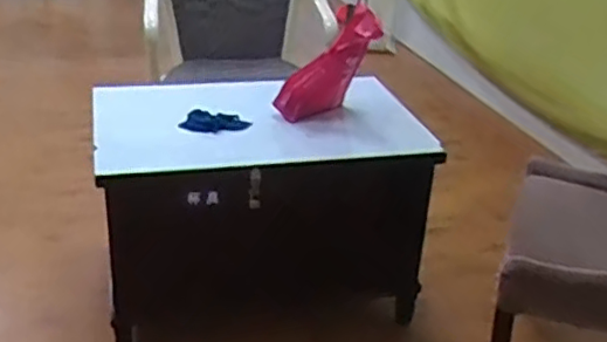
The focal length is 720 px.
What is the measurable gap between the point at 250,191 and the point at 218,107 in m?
0.277

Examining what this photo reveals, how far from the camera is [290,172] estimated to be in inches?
60.99

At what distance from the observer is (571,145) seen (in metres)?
2.392

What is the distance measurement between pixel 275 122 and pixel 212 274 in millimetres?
393

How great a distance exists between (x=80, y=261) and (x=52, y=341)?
226 millimetres

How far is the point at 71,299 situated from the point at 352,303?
78.8 cm

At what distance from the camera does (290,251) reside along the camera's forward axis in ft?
5.598

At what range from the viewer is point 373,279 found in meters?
1.793

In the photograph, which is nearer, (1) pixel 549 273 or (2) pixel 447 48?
(1) pixel 549 273

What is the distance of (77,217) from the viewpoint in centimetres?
205.0

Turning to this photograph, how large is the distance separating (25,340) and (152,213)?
0.642m

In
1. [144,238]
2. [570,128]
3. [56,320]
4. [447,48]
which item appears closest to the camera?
[144,238]

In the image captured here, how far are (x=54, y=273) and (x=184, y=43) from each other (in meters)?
0.951

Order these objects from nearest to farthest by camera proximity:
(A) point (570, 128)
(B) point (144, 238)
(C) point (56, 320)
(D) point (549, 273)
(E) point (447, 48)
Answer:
1. (D) point (549, 273)
2. (B) point (144, 238)
3. (C) point (56, 320)
4. (A) point (570, 128)
5. (E) point (447, 48)

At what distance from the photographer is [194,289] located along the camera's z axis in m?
1.702

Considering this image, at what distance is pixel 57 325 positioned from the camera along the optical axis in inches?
77.87

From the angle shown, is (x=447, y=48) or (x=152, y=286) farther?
(x=447, y=48)

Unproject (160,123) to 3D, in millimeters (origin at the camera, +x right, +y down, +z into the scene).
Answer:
(-346, -115, 1746)

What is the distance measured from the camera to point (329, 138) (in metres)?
1.745

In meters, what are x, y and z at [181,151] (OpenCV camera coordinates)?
(-0.294, -0.047, 1.739)

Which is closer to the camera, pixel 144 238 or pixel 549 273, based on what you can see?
pixel 549 273

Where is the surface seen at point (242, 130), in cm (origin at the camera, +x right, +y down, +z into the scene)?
(-14.7, -9.7, 174.0)

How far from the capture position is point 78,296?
79.03 inches
